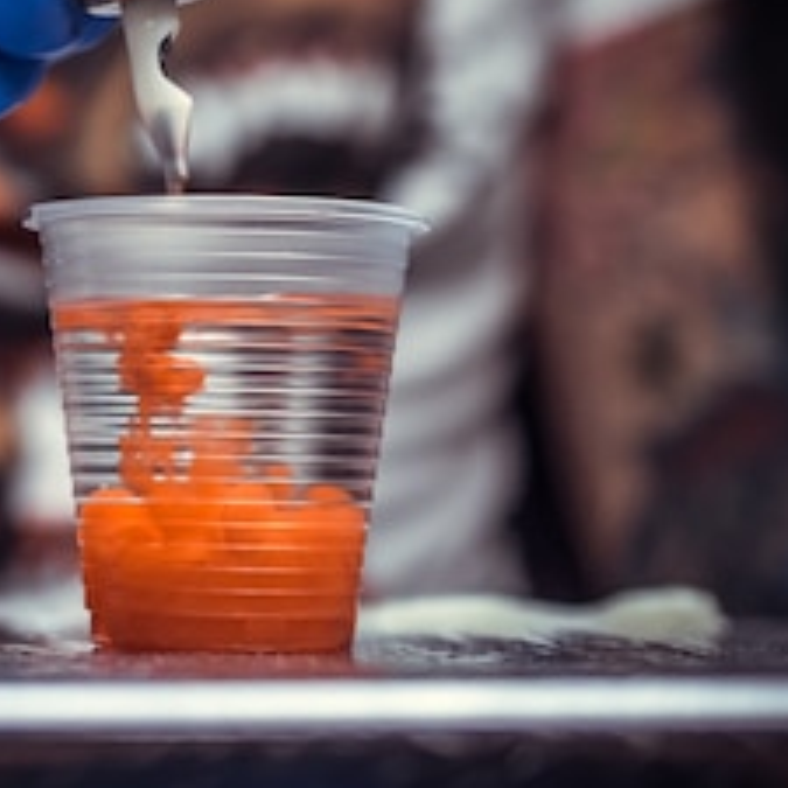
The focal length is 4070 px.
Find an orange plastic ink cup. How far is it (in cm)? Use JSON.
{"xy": [222, 408], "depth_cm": 62.2}
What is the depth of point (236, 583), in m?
0.62
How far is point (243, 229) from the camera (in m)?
0.62
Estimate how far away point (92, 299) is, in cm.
63.2
